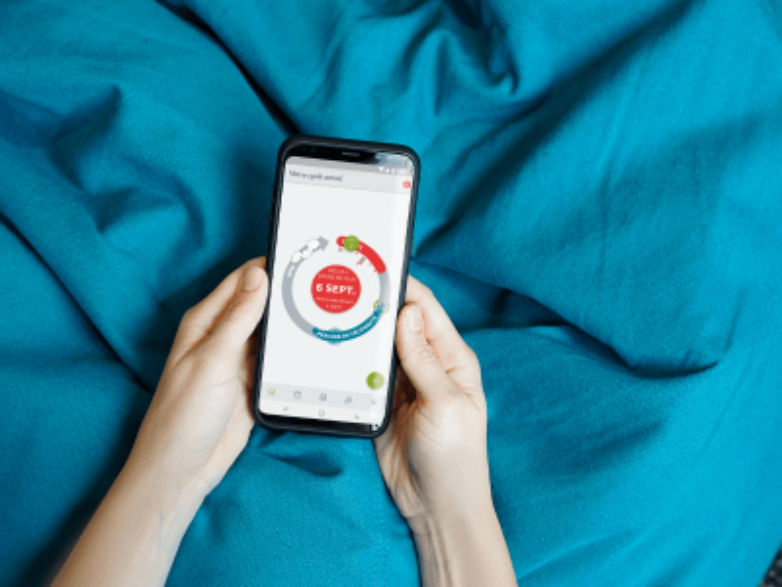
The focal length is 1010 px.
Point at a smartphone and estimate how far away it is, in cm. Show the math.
Pixel: (335, 286)
Opposite edges: (319, 431), (350, 141)
Apparent size = √((350 − 319)² + (431 − 141)²) = 292 px
True size ≈ 15.2 cm
Depth = focal length × true size ÷ apparent size = 1010 × 15.2 ÷ 292 = 52.6 cm
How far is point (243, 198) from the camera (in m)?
0.572
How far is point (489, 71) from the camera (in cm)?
58.6
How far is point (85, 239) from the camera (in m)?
0.555
